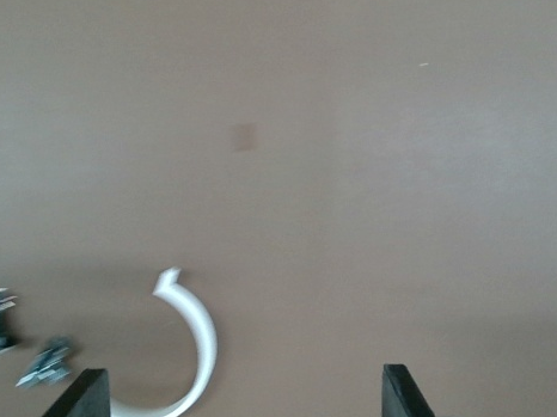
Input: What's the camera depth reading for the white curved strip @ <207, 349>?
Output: 19.9 inches
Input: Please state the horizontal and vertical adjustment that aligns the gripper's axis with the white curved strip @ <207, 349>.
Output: 2.6 inches left; 5.0 inches down
